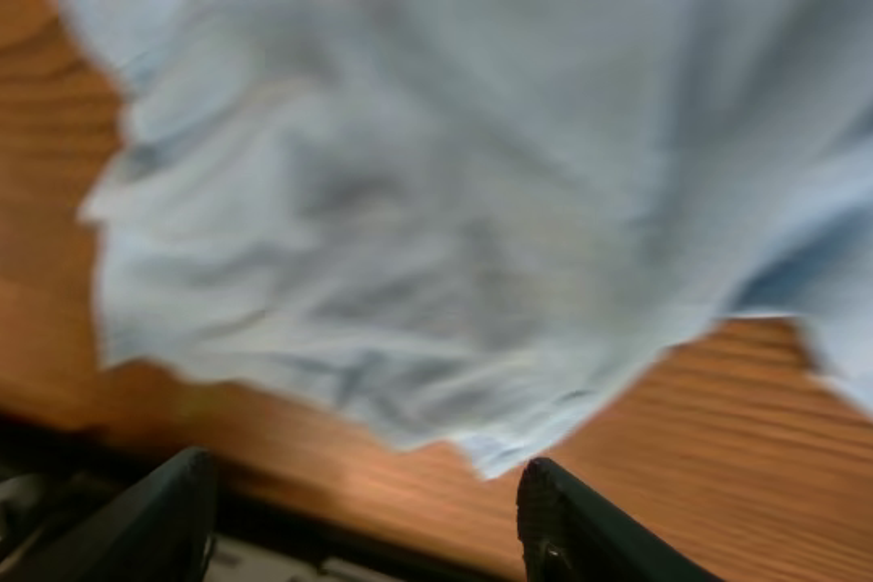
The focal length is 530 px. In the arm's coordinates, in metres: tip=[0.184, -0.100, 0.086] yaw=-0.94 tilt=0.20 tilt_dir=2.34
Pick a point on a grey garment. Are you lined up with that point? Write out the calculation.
Grey garment: at (445, 199)
Where the gripper would land: (424, 265)
Error right in the image ≈ 0.005 m
Error up in the image ≈ 0.024 m
Image right, in the arm's axes = (cos(yaw), sin(yaw)) = (cos(-0.94), sin(-0.94)) = (0.590, -0.808)
Image up, in the arm's axes = (-sin(yaw), cos(yaw)) = (0.808, 0.590)
Move = error right · image right + error up · image up = 0.005 · (0.590, -0.808) + 0.024 · (0.808, 0.590) = (0.022, 0.010) m
Target = tip + move = (0.184, -0.100) + (0.022, 0.010) = (0.206, -0.090) m
Distance to move = √(0.022² + 0.010²) = 0.024 m
Lined up (within 0.02 m)? 0.024 ≥ 0.02, so no
